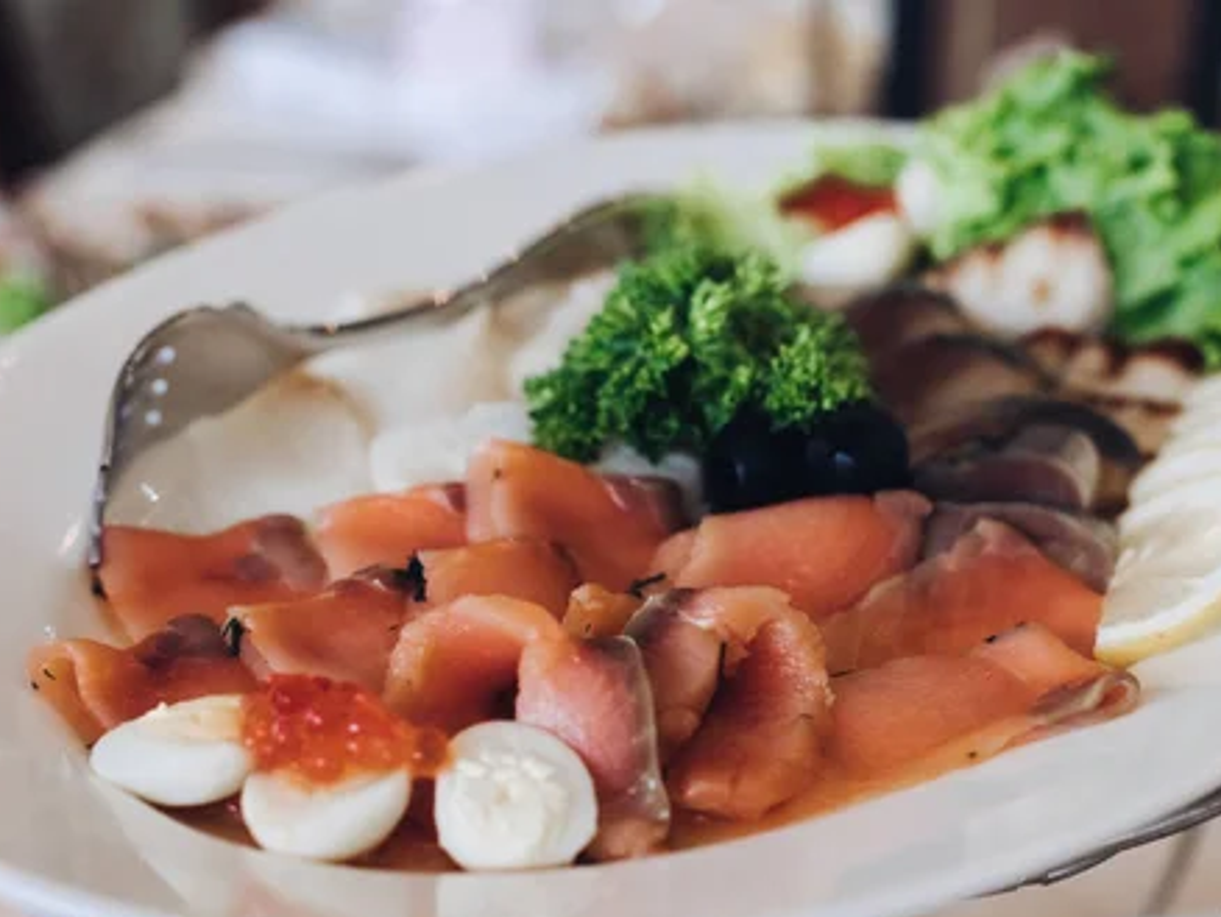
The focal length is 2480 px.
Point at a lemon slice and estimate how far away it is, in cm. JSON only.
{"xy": [1183, 564], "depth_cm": 61.3}
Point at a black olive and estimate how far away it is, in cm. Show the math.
Pixel: (854, 452)
Edges: (804, 461), (907, 444)
Apparent size = √((907 − 804)² + (461 − 444)²) = 104 px
True size ≈ 2.7 cm
Depth = focal length × true size ÷ apparent size = 2480 × 2.7 ÷ 104 = 64.4 cm
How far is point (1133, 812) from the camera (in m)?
0.51
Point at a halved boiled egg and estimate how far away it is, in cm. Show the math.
Pixel: (324, 812)
Edges: (243, 818), (405, 806)
Apparent size = √((405 − 243)² + (818 − 806)²) = 162 px
True size ≈ 3.4 cm
Depth = focal length × true size ÷ apparent size = 2480 × 3.4 ÷ 162 = 52.0 cm
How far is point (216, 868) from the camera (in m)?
0.51
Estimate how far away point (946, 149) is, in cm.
80.9
